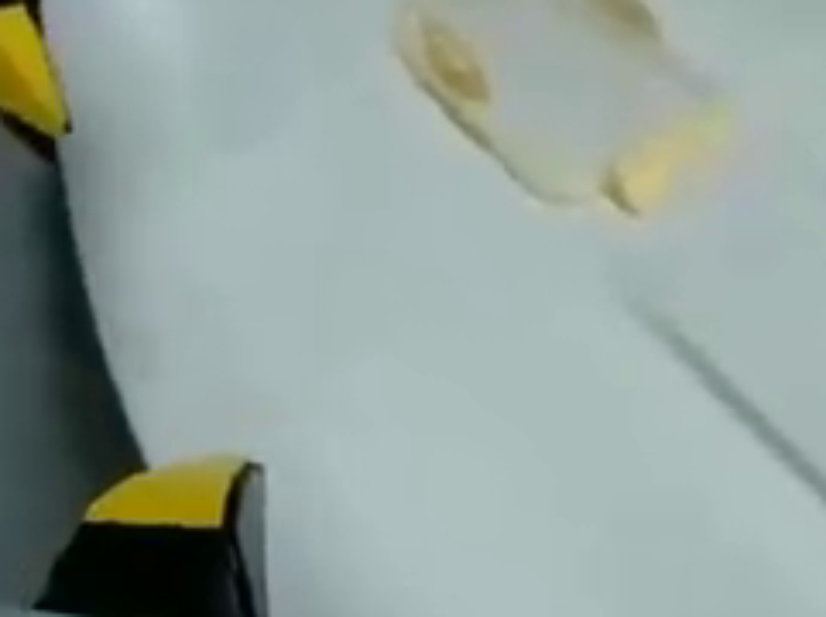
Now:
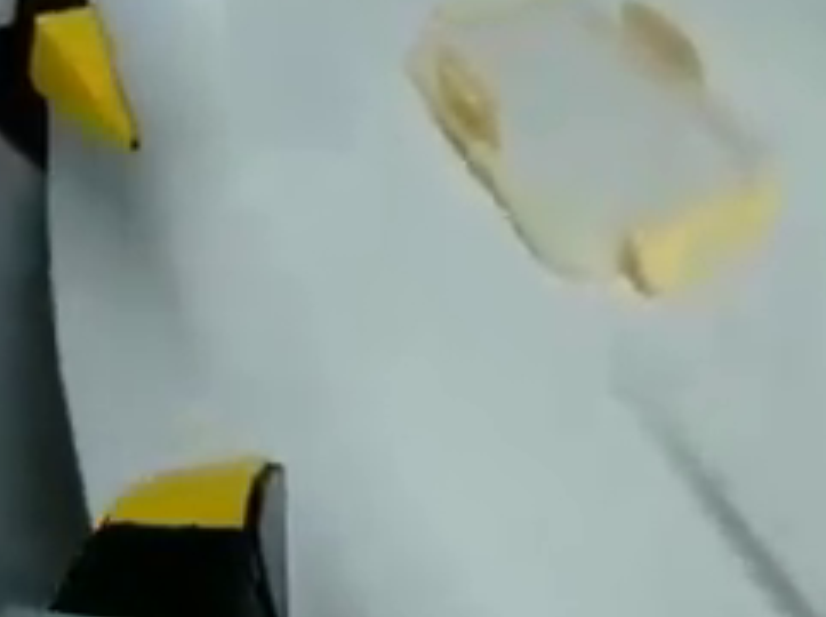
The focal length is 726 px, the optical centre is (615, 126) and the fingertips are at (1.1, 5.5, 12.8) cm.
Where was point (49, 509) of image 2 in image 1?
[100, 463]
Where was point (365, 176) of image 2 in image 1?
[364, 137]
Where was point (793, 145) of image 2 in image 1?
[750, 81]
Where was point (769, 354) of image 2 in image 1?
[746, 257]
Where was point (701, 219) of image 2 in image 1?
[671, 150]
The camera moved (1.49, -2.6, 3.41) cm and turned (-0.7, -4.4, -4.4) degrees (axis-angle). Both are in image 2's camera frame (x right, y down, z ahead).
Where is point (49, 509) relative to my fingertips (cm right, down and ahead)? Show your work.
Same point in image 1: (100, 463)
Lens distortion: too large to triangulate
Estimated depth ~ 15.3 cm
Right of the camera ~ -18.0 cm
Down from the camera ~ 12.2 cm
From the fingertips = (right, down, depth) - fingertips = (-18.0, 12.2, 15.3) - (1.1, 5.5, 12.8) = (-19.1, 6.7, 2.5) cm
Between the fingers? no
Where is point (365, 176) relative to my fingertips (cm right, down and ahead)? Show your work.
Same point in image 1: (364, 137)
Lens distortion: small
With the camera's turn undone = (364, 137) rotated by (0.7, 4.4, 4.4) degrees = (425, 111)
Shift in y = 111 - 176 = -65 px
Pixels from centre = 111 - 126 = -15 px
Depth = (focal length * move down - pixels from centre * move ahead) / shift = (726 * (-2.6) - (-15) * 3.41) / (-65) = (-1887.6 - (-51.15)) / (-65) = -1836.45 / (-65) = 28.3 cm
Right of the camera ~ -10.2 cm
Down from the camera ~ 2.1 cm
From the fingertips = (right, down, depth) - fingertips = (-10.2, 2.1, 28.3) - (1.1, 5.5, 12.8) = (-11.3, -3.4, 15.5) cm
Between the fingers? no
